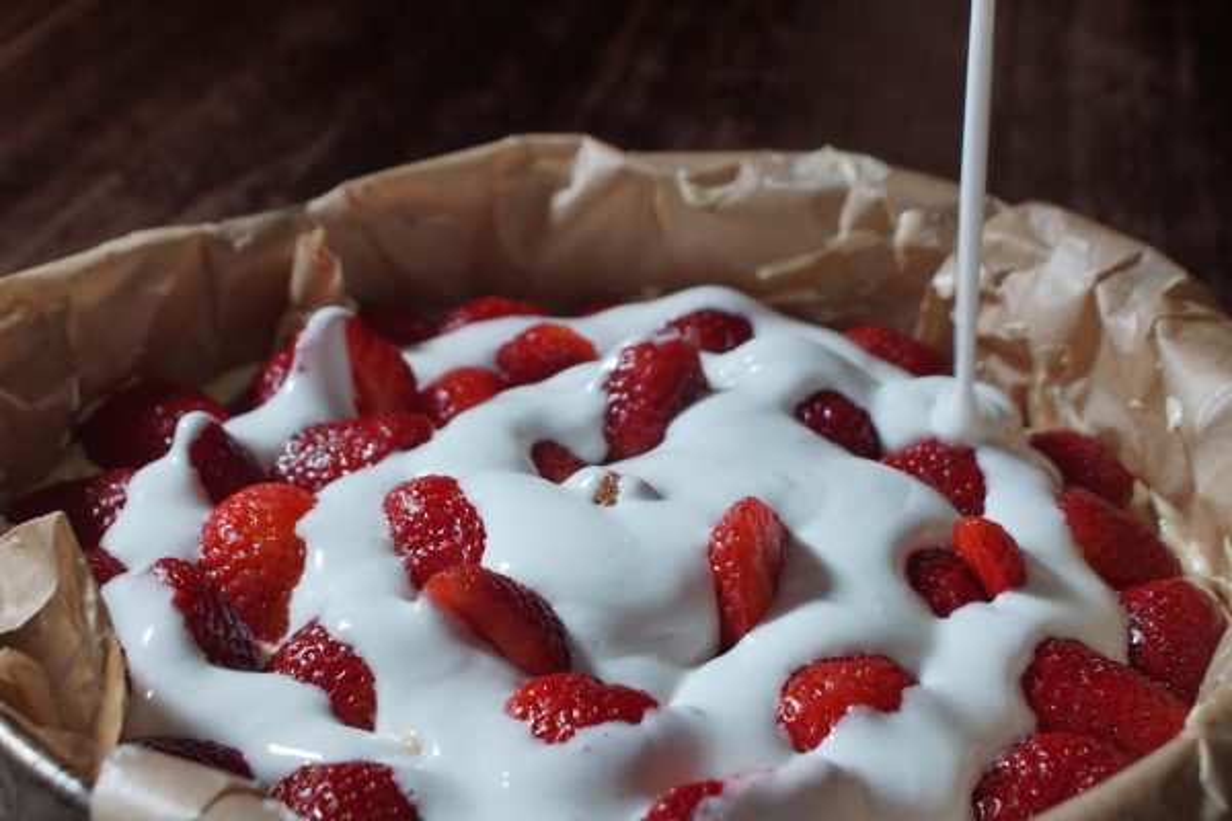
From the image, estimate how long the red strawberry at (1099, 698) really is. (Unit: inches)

1.4 inches

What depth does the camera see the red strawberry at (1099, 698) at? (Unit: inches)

22.6 inches

